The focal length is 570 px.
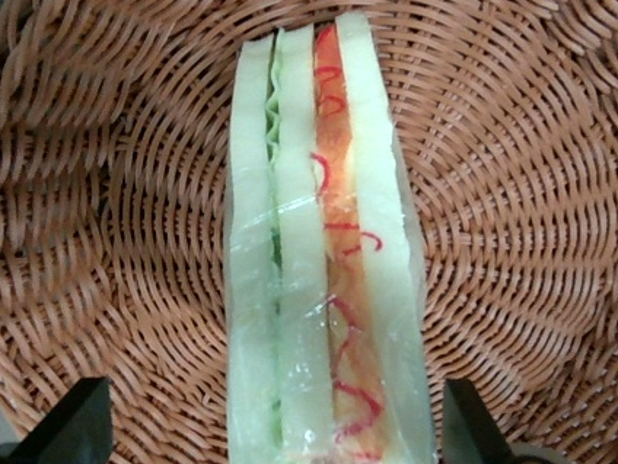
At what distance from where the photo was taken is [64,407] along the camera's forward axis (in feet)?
0.433

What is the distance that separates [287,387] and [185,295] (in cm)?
11.8

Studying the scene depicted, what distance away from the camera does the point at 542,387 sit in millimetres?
257

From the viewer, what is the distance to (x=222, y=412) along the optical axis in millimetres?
266

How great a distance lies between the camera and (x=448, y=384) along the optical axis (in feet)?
0.468

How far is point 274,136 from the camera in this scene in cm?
17.6

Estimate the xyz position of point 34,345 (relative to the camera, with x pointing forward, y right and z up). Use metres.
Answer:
(0.221, -0.106, -0.043)

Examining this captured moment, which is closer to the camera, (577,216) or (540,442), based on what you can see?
(577,216)

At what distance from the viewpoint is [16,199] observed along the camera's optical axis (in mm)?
205

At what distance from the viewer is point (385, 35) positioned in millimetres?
208

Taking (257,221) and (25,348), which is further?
(25,348)

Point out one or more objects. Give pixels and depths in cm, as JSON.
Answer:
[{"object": "basket", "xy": [580, 139], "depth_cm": 21.8}, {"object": "sandwich", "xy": [319, 285], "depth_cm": 15.3}]

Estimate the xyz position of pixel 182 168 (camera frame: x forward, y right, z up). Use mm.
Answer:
(227, -50, 26)

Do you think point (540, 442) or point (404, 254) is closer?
point (404, 254)

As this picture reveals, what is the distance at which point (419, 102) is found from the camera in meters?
0.215

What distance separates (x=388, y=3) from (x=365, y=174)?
80 mm

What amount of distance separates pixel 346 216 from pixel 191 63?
3.92 inches

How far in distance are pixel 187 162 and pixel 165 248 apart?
3.9cm
